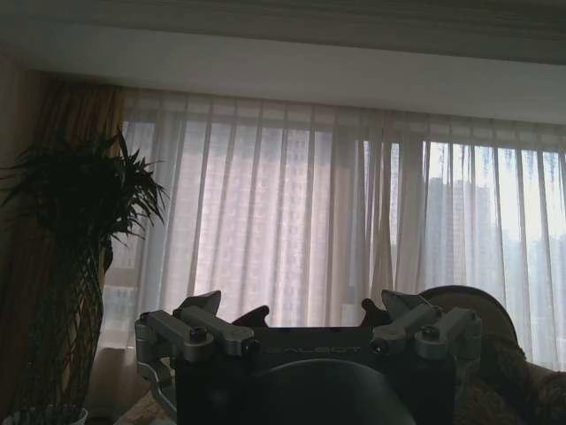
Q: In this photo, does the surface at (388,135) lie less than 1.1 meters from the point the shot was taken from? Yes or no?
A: No.
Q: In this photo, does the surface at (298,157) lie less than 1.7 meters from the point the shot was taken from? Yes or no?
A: No.
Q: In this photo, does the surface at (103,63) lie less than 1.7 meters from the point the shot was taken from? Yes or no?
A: No.
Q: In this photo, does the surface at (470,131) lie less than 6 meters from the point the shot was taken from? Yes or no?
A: Yes.
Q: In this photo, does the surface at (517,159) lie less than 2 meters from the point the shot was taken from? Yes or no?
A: No.
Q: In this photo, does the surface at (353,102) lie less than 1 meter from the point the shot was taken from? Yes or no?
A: No.
